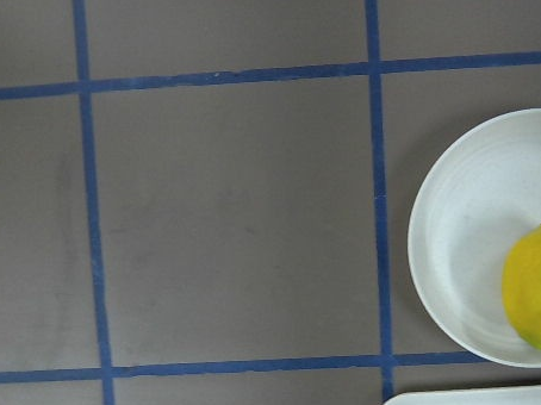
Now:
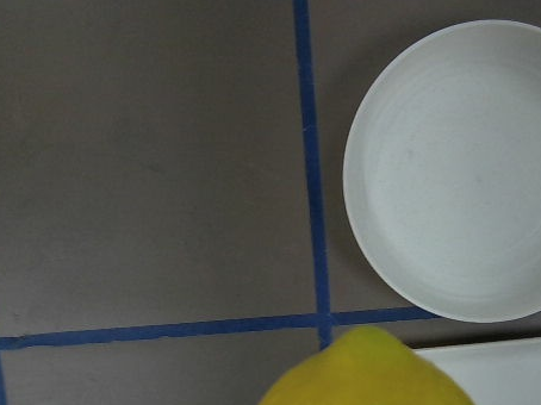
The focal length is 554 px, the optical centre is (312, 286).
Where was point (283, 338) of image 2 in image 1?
[350, 376]
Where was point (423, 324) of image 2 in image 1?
[474, 368]
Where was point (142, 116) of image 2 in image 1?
[240, 186]
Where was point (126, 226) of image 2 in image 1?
[223, 277]
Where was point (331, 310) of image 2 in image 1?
[393, 352]
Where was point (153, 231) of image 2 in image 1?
[244, 281]
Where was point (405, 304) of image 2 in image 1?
[458, 349]
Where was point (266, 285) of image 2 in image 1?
[338, 329]
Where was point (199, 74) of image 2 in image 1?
[288, 152]
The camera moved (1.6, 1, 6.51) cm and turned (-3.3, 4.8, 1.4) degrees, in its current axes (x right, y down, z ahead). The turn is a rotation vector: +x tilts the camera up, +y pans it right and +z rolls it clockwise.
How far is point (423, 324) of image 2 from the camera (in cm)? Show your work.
Match in image 1: (474, 368)
Lens distortion: small
Corrected for the turn = (474, 368) rotated by (3.3, -4.8, -1.4) degrees = (425, 331)
Shift in y = 331 - 324 = 7 px, too small to triangulate
Depth ≈ 40.6 cm
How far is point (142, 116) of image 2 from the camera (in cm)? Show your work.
Match in image 1: (240, 186)
Lens distortion: small
Corrected for the turn = (240, 186) rotated by (3.3, -4.8, -1.4) degrees = (188, 153)
Shift in x = 188 - 142 = 46 px
Pixels from centre = 188 - 312 = -124 px
Depth = (focal length × move right - pixels from centre × move ahead) / shift = (554 × 1.6 - (-124) × 6.51) / 46 = (886.4 - (-807.24)) / 46 = 1693.64 / 46 = 36.8 cm
